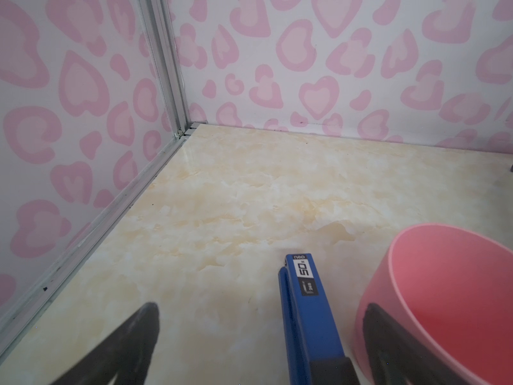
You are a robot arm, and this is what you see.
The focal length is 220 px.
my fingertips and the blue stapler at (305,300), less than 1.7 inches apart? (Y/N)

N

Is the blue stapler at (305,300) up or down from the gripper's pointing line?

down

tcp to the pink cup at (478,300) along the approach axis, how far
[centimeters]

3.2

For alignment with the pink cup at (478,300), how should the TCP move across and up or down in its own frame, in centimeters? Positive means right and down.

(14.5, 3.3)

